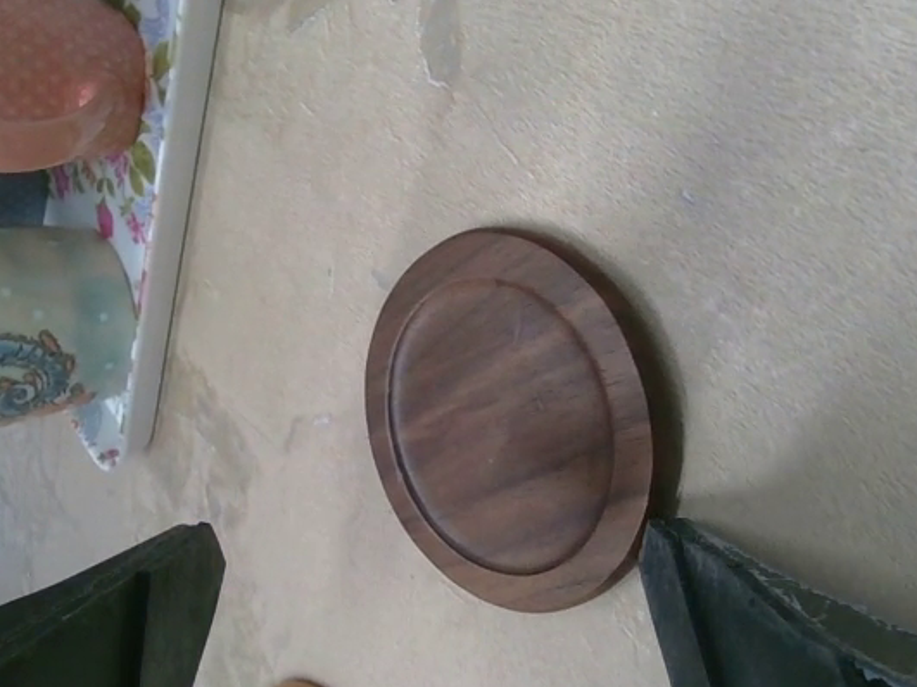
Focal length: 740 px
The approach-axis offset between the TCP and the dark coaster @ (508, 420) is 3 cm.
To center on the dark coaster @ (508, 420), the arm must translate right.
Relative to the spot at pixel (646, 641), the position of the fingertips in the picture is higher.
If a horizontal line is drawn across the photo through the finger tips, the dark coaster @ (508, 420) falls above it.
